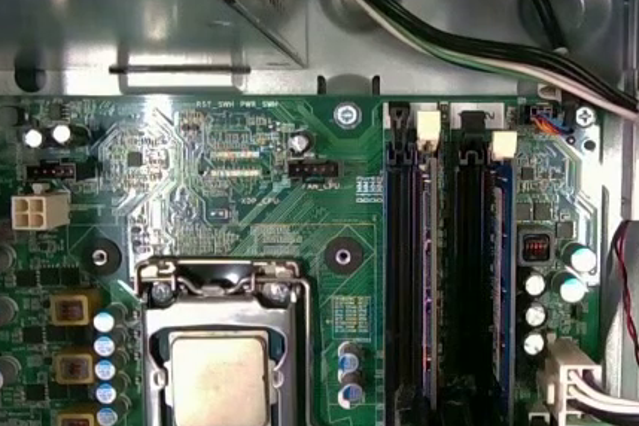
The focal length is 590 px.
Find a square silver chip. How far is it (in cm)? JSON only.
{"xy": [221, 388], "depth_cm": 18.0}
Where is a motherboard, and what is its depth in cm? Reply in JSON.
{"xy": [183, 289], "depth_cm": 18.0}
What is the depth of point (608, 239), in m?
0.194
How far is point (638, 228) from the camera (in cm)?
19.8
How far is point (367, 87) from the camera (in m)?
0.190
